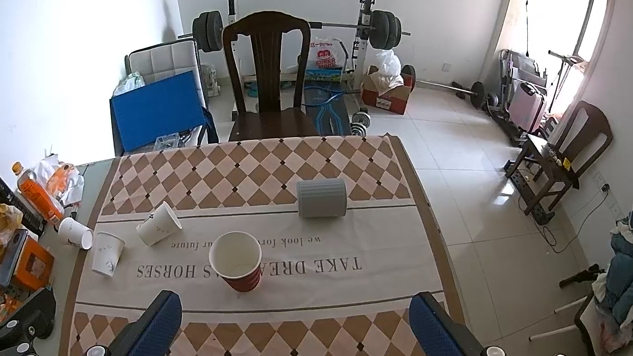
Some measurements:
Edge to edge, how wide is the grey ribbed cup @ [323, 198]?
(A) 15.2cm
(B) 10.3cm
(C) 22.4cm
(B)
distance camera the grey ribbed cup @ [323, 198]
(A) 117.4cm
(B) 57.5cm
(B)
Estimate depth: the red cup @ [235, 253].
(A) 48.3cm
(B) 26.9cm
(A)
